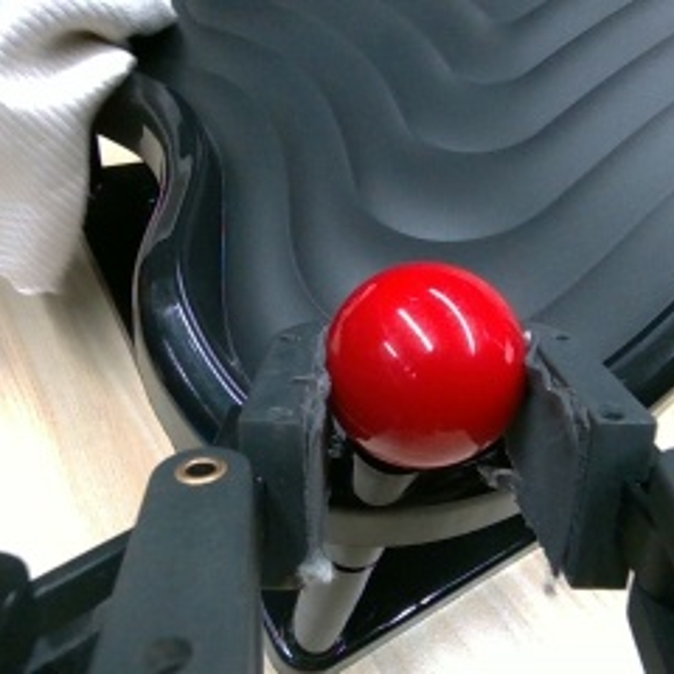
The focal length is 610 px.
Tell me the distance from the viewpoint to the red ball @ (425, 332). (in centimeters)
7.9 cm.
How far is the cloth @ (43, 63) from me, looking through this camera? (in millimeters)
195 mm.
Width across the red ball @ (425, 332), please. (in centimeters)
2.7 cm.
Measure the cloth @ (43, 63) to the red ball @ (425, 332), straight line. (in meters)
0.182 m.
